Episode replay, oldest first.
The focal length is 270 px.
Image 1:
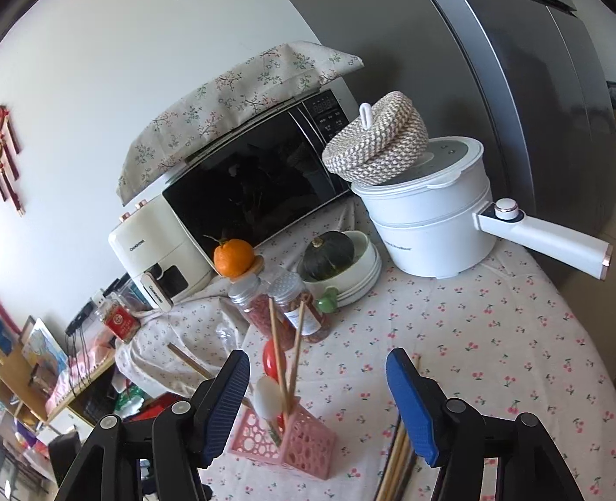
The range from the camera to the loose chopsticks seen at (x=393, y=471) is 19.7 cm.
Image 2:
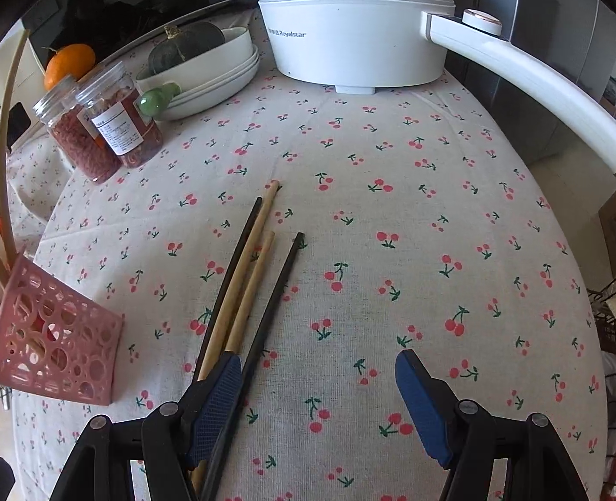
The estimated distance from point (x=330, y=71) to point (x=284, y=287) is 22.4 cm.
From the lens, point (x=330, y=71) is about 23.1 cm away.
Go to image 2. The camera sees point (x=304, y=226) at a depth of 17.4 cm.
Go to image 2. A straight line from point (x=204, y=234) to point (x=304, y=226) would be 7.1 cm long.
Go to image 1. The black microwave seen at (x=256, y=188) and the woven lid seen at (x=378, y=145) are 33.2 cm apart.
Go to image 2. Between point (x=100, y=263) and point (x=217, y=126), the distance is 17.8 cm.
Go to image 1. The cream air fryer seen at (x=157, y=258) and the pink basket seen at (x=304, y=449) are 59.6 cm apart.
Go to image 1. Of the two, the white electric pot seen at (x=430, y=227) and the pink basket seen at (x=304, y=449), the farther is the white electric pot.
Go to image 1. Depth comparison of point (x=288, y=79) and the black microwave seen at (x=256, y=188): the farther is the black microwave seen at (x=256, y=188).
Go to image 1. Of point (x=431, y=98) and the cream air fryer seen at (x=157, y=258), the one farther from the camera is the cream air fryer seen at (x=157, y=258).
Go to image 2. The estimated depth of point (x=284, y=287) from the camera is 15.3 cm.
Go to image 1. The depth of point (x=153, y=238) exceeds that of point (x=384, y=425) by 35.7 cm.
